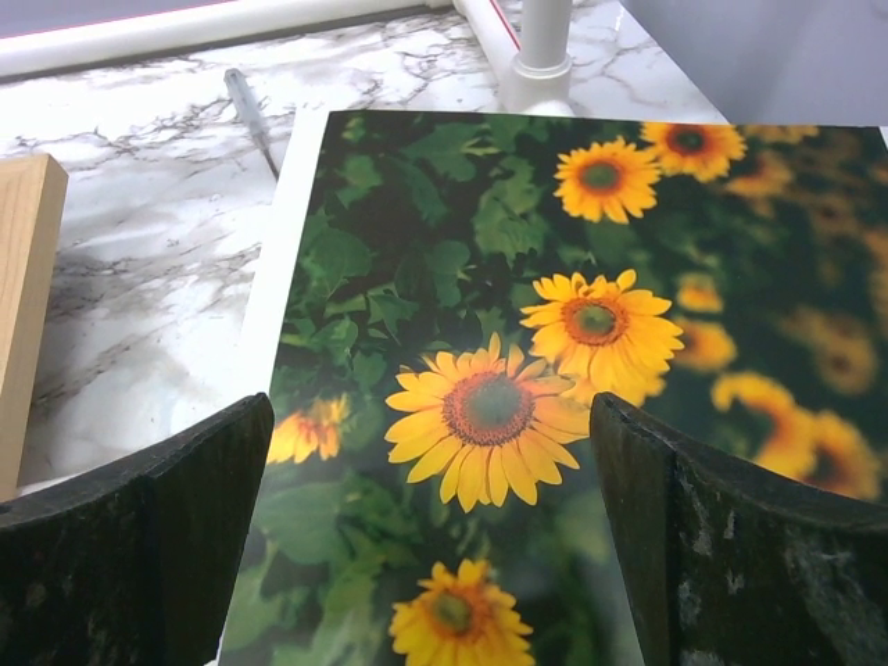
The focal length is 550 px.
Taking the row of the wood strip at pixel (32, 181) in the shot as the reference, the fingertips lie below it.
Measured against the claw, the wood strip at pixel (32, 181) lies left.
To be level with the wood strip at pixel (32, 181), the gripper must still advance 13.2 centimetres.
